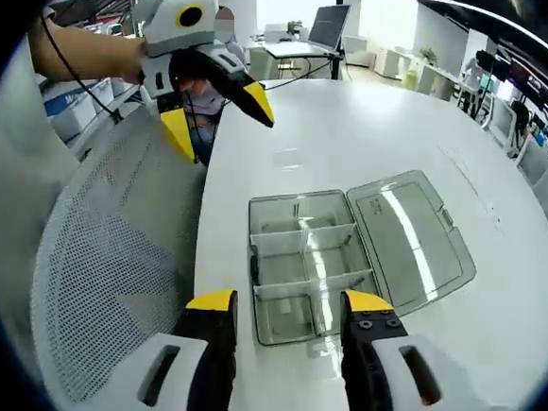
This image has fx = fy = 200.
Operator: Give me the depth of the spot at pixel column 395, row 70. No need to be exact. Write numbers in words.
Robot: two hundred eighty-nine centimetres
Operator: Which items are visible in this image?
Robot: The image shows an open transparent compartment box, a white table, yellow-tipped grippers, a person's arm, a grey mesh surface, and a monitor and other furniture in the background.
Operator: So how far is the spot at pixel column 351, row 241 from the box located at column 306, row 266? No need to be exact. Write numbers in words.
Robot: six centimetres
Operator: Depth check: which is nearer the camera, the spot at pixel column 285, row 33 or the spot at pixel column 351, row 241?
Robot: the spot at pixel column 351, row 241
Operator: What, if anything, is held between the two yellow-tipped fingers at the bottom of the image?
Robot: Nothing is held.
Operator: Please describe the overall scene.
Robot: A transparent compartment box lies open on a white table, in front of a gripper with yellow-tipped fingers. Another gripper with yellow tips appears at the upper left, beside a person's arm. The background shows a bright indoor room with desks, a monitor and plants.
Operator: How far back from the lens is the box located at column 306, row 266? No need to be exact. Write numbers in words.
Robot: twenty-three centimetres
